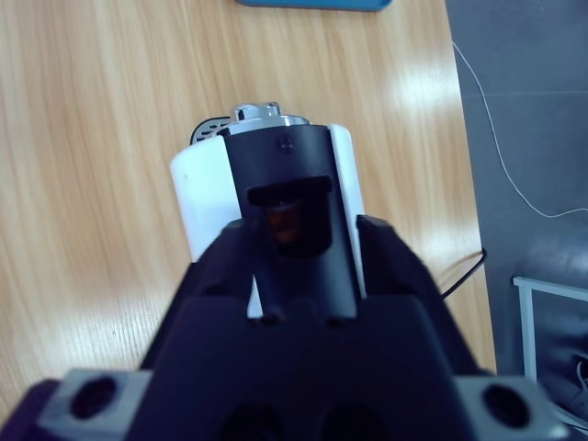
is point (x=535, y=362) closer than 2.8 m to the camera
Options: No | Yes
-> Yes
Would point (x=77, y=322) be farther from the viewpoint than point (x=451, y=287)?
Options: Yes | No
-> No
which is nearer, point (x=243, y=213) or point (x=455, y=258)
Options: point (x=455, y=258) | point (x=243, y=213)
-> point (x=243, y=213)
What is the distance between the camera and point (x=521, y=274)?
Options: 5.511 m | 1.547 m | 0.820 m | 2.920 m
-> 1.547 m
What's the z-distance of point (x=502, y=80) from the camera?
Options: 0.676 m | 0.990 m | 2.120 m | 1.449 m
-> 1.449 m
